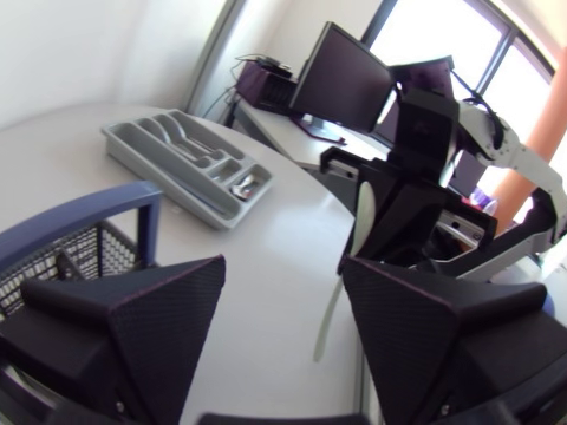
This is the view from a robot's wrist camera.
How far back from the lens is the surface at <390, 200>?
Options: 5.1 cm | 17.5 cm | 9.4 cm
17.5 cm
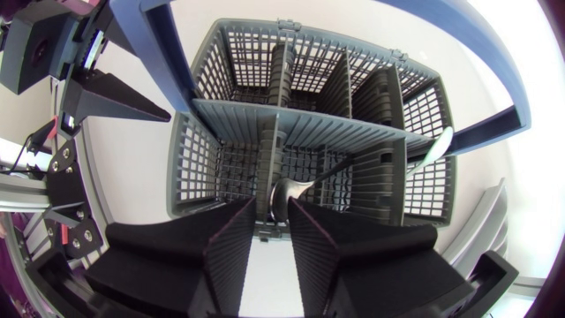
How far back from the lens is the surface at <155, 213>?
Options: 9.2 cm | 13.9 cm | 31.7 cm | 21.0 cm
21.0 cm
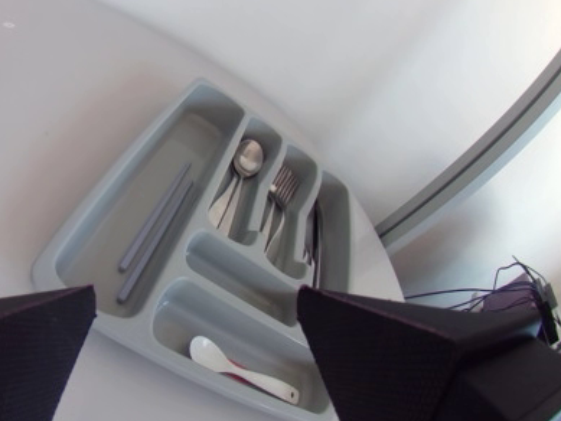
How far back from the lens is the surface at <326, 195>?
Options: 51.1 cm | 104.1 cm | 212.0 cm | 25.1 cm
51.1 cm
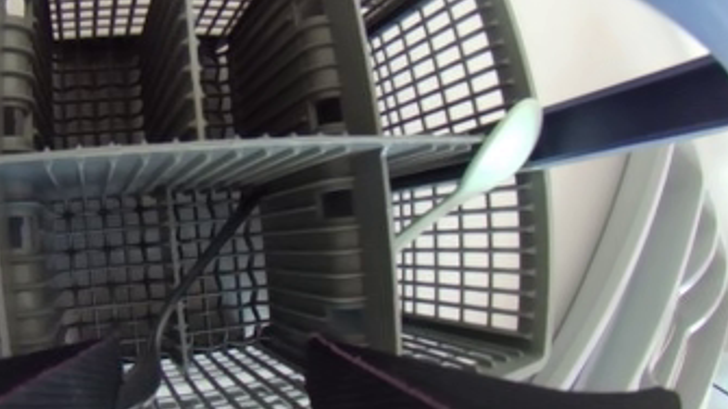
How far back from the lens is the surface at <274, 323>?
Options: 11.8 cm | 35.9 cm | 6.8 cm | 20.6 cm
20.6 cm
